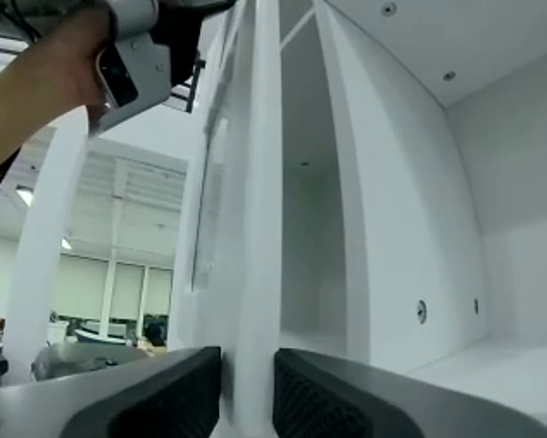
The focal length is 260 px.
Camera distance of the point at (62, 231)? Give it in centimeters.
Its depth is about 134.3 centimeters.

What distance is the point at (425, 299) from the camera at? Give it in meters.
I'd say 0.159 meters.

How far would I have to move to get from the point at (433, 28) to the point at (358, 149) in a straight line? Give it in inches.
Straight line: 8.2 inches.

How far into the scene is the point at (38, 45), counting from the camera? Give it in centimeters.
The camera is 11.5 centimeters from the point at (38, 45).

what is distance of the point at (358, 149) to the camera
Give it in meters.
Roughly 0.156 meters from the viewpoint.

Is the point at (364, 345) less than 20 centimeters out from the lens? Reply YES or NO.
YES

